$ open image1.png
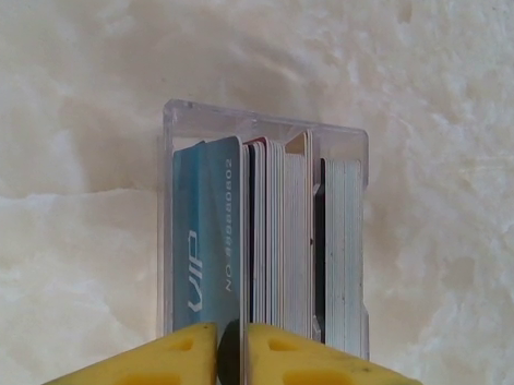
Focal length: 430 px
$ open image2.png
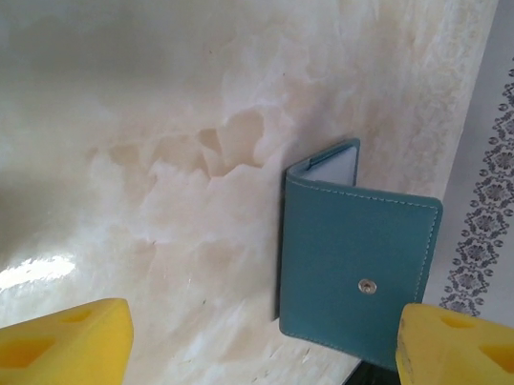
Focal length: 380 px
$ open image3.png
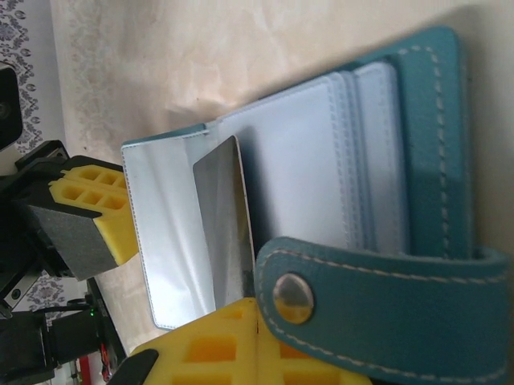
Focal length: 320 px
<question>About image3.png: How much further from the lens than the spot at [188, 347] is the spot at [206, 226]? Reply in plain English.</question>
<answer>About 0.06 m further away.</answer>
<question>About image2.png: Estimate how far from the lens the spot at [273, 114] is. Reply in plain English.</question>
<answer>That's 0.17 m.</answer>
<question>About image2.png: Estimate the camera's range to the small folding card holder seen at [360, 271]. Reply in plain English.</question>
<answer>About 0.19 m.</answer>
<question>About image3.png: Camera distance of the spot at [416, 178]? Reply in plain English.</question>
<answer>Depth: 0.06 m.</answer>
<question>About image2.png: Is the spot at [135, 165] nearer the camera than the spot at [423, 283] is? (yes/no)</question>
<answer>Yes.</answer>
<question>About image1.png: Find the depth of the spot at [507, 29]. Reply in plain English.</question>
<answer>Roughly 0.34 m from the viewpoint.</answer>
